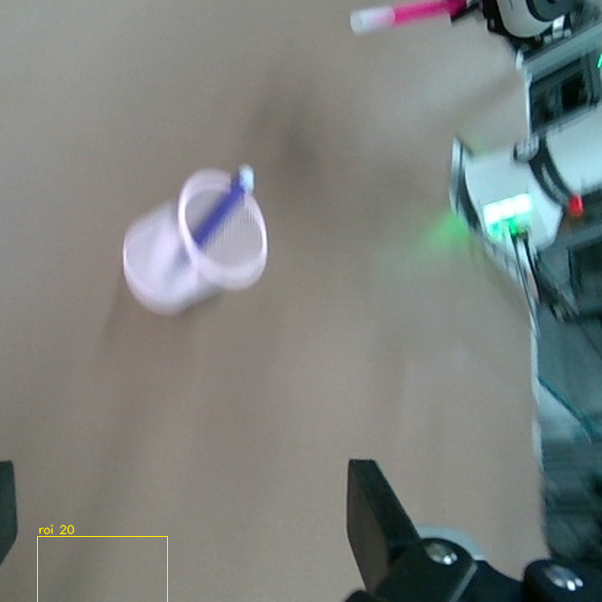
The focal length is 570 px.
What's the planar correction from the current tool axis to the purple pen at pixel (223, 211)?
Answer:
1.4 centimetres right and 7.5 centimetres up
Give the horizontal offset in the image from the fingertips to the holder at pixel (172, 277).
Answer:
2.9 centimetres left
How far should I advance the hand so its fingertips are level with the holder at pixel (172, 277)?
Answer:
31.4 centimetres
